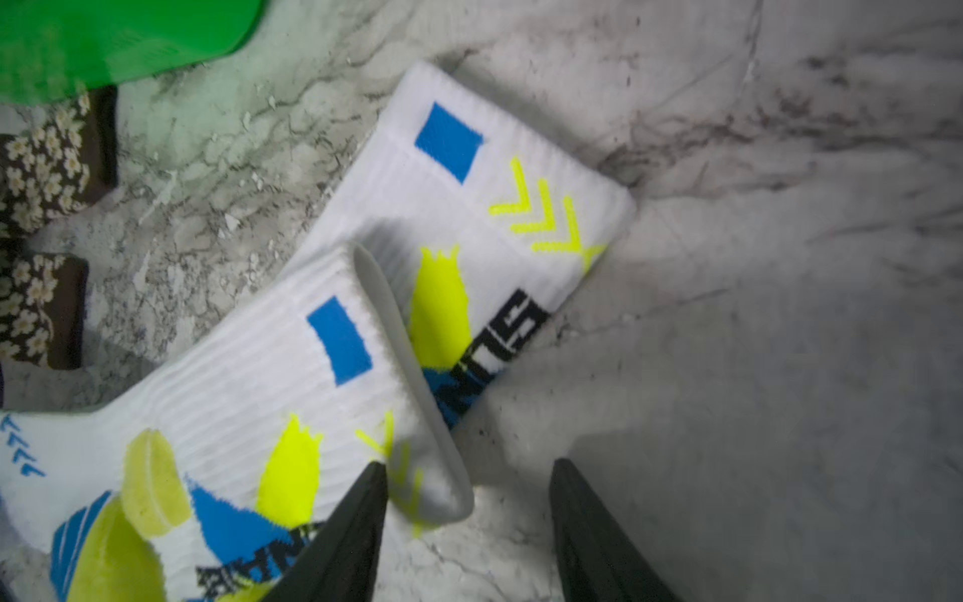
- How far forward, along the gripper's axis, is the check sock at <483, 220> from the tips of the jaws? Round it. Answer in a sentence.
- In the pointing direction, the distance still to close between the jaws and the check sock at <483, 220> is 3cm.
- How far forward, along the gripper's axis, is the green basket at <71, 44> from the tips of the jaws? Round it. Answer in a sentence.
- In the pointing direction, the distance still to close between the jaws and the green basket at <71, 44> is 13cm.
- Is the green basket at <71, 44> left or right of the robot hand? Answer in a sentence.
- Relative to the end effector, the green basket at <71, 44> falls on the left.
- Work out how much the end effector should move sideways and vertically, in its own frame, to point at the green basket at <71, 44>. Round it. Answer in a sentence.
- Aligning the claw with the green basket at <71, 44> in the tool frame takes 19cm left and 11cm up.
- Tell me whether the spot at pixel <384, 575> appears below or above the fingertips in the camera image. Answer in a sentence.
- The spot at pixel <384, 575> appears below the fingertips in the camera image.
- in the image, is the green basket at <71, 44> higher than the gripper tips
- Yes.
